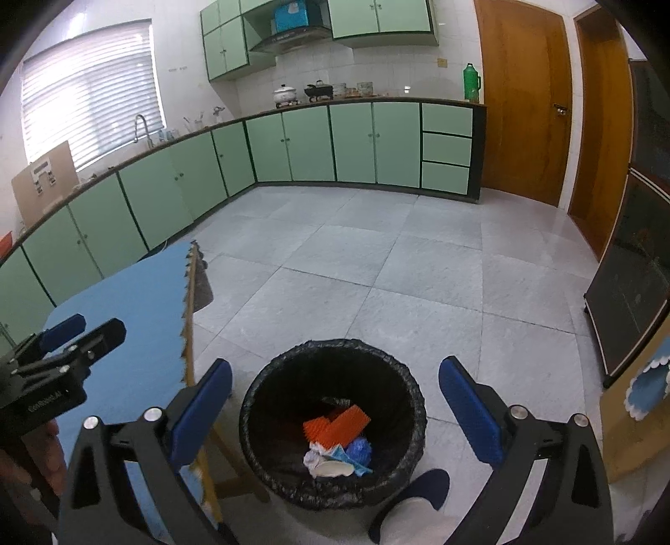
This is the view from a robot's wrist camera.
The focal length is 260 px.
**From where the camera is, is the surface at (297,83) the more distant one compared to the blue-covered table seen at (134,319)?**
Yes.

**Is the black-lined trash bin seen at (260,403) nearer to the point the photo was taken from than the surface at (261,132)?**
Yes.

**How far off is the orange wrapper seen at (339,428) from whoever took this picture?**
Approx. 0.54 metres.

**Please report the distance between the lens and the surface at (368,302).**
Approx. 1.06 metres.

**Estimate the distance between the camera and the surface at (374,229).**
Approx. 1.52 metres.

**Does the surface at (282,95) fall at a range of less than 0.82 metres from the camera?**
No.

